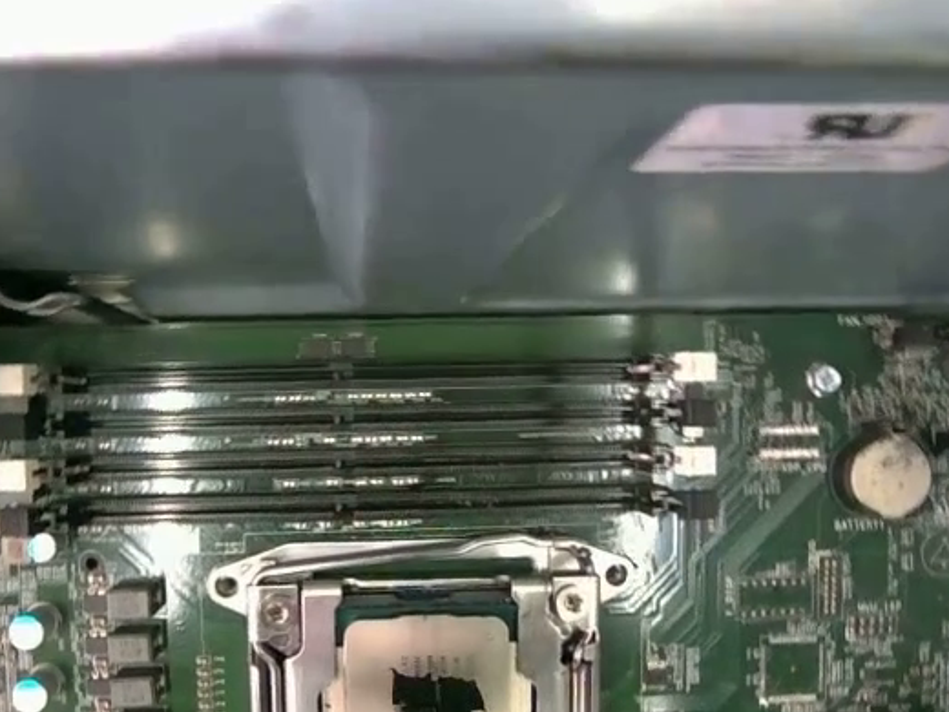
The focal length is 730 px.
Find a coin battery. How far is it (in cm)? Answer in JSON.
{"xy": [880, 473], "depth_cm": 17.4}
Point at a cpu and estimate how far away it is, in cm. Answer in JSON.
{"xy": [420, 650], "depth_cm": 16.9}
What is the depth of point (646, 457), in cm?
17.2
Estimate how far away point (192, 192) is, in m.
0.083
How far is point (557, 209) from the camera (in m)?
0.086
